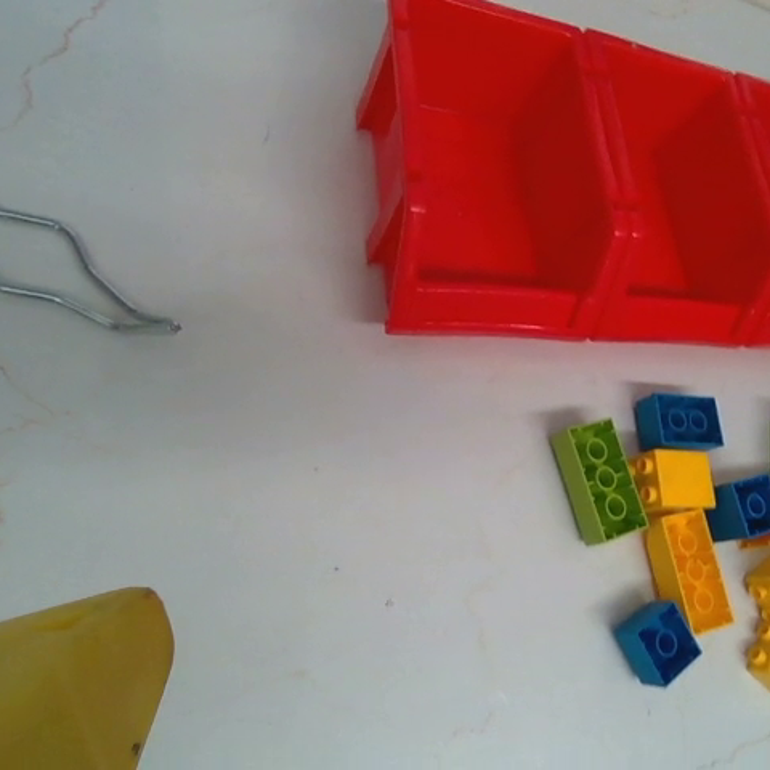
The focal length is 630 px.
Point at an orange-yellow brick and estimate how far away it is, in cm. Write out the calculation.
Location: (684, 562)
Endpoints: (670, 516), (703, 631)
Apparent span = sqrt((703 - 670)**2 + (631 - 516)**2) = 120 px
Physical span ~ 6.4 cm
Distance from the camera = focal length * physical span / apparent span = 630 * 6.4 / 120 = 33.6 cm
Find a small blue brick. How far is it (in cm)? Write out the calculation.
Location: (658, 645)
Endpoints: (627, 661), (689, 627)
Apparent span = sqrt((689 - 627)**2 + (661 - 627)**2) = 71 px
Physical span ~ 3.8 cm
Distance from the camera = focal length * physical span / apparent span = 630 * 3.8 / 71 = 33.7 cm
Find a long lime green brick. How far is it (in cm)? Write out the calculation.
Location: (591, 456)
Endpoints: (580, 426), (617, 536)
Apparent span = sqrt((617 - 580)**2 + (536 - 426)**2) = 116 px
Physical span ~ 6.4 cm
Distance from the camera = focal length * physical span / apparent span = 630 * 6.4 / 116 = 34.8 cm
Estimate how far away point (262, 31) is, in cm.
37.2
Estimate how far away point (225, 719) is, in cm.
25.8
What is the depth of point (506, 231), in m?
0.395
